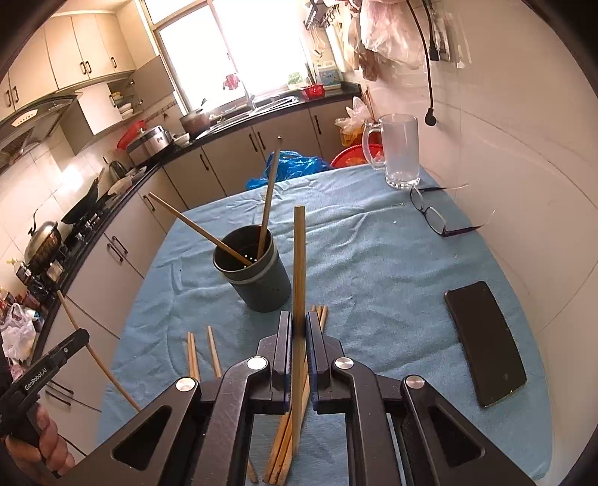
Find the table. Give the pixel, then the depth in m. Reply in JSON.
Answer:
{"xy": [374, 242], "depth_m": 0.358}

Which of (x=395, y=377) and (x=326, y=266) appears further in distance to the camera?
(x=326, y=266)

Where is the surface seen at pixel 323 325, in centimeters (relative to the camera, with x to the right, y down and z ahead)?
(3.7, 8.6, 28.3)

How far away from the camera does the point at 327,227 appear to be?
411mm

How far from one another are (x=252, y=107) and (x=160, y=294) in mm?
1608

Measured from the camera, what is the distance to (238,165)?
1430 mm

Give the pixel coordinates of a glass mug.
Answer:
(399, 153)

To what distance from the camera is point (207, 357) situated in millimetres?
293

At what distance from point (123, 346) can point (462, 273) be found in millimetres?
608

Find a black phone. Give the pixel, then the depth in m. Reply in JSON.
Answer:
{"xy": [483, 344], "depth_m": 0.188}

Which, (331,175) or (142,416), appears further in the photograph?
(331,175)

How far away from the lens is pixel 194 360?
0.291 m

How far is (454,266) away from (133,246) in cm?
137.5

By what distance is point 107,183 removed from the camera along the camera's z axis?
4.214 feet

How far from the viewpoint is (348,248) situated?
36.6 cm

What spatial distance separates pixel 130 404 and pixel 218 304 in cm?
24.9

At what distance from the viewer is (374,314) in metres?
0.276

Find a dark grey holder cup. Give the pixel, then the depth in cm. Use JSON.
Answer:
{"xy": [254, 276], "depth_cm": 26.5}

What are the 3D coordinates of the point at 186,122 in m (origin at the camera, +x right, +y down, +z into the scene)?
(-0.856, -1.072, 1.435)

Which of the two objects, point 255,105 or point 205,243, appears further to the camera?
point 255,105

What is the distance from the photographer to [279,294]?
1.017 feet
